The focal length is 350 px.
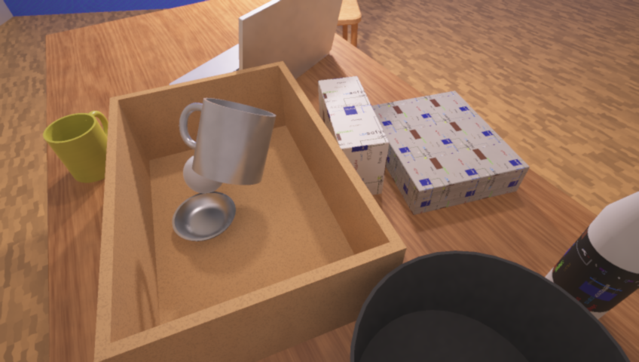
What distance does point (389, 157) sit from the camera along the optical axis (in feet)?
1.749

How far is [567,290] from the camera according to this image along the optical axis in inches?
13.94

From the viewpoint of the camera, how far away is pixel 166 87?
1.702 feet

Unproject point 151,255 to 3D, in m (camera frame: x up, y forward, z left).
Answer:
(-0.092, 0.436, 0.209)

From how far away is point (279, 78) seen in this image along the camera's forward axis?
57.0cm

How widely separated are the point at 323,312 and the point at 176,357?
13.5cm

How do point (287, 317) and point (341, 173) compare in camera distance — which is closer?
point (287, 317)

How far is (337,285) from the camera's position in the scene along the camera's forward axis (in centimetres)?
31.5

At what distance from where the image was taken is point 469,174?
1.550 feet

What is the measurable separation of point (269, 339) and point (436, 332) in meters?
0.177

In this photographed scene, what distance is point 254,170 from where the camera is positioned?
421 millimetres

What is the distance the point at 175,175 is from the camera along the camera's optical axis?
1.830ft

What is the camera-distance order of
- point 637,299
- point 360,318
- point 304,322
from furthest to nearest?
point 637,299 → point 304,322 → point 360,318

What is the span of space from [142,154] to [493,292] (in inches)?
20.16

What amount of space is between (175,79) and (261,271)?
21.00 inches

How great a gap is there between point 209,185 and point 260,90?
0.189 meters

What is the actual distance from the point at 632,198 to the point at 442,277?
0.167 metres

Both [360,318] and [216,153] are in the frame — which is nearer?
[360,318]

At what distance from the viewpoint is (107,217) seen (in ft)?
1.150

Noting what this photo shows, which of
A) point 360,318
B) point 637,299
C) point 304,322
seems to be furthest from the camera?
point 637,299

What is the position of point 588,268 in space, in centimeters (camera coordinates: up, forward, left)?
(-8.0, 32.5, -24.8)

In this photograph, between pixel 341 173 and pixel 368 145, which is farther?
pixel 368 145

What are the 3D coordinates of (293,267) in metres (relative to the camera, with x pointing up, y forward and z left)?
(-0.107, 0.437, 0.032)
